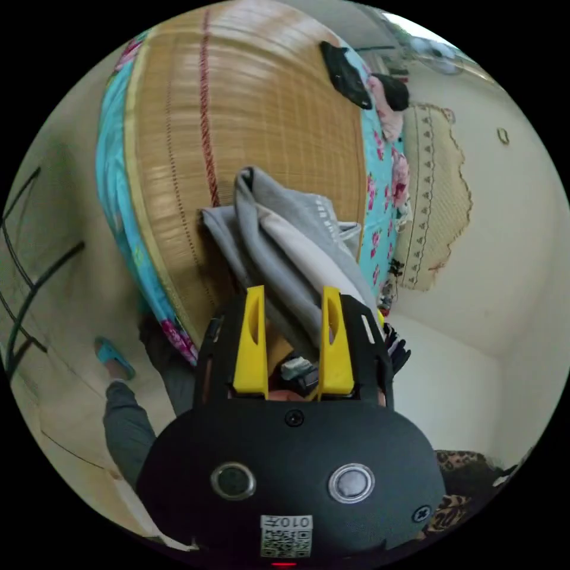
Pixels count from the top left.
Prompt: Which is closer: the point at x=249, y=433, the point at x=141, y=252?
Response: point at x=249, y=433

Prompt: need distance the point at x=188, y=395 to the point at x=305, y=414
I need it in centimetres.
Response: 48.8

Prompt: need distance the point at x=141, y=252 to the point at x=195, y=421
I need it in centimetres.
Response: 26.0

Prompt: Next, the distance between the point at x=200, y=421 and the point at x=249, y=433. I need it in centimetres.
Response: 1.9

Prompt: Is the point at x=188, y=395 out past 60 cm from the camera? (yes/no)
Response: No

